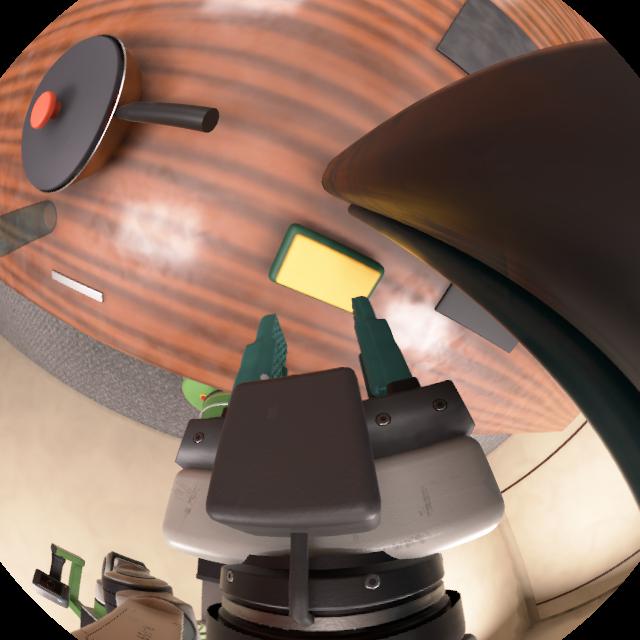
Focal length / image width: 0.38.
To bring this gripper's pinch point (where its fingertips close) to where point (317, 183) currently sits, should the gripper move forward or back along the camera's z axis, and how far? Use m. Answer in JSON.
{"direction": "forward", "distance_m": 0.072}

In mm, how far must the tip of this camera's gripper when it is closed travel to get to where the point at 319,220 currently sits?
146

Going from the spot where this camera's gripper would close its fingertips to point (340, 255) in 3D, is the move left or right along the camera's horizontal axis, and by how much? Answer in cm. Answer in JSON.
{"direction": "right", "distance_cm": 2.3}

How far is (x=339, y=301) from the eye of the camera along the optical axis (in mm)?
269

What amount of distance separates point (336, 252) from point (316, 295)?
5.2cm

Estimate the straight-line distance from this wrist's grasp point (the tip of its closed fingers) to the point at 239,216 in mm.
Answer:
167

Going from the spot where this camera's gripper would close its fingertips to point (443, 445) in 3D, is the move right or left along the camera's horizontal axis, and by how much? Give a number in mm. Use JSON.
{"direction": "right", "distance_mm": 34}

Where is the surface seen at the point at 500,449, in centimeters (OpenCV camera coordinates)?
(280.2, 201.0, 263.1)

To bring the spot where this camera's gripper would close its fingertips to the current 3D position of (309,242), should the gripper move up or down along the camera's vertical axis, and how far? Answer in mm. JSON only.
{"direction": "up", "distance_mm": 79}

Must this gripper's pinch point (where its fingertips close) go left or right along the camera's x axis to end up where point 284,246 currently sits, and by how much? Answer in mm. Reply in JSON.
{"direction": "left", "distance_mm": 35}

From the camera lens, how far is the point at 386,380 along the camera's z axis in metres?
0.09

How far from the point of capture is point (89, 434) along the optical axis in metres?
1.22

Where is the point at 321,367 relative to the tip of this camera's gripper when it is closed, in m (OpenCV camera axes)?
(0.004, 0.070, 0.206)

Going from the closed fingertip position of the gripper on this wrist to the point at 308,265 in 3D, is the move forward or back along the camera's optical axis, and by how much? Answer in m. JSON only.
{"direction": "forward", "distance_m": 0.086}

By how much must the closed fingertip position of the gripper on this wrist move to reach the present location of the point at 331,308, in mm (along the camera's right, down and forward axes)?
(16, -17, 154)

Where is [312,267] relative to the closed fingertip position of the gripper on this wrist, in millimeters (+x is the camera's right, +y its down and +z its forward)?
(-6, -56, 87)

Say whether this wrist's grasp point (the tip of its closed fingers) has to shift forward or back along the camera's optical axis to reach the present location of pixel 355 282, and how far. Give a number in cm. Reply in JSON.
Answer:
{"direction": "forward", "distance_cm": 10.0}

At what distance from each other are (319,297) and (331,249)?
55 mm

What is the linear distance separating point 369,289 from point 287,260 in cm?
9.5

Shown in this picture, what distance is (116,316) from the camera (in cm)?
28.5
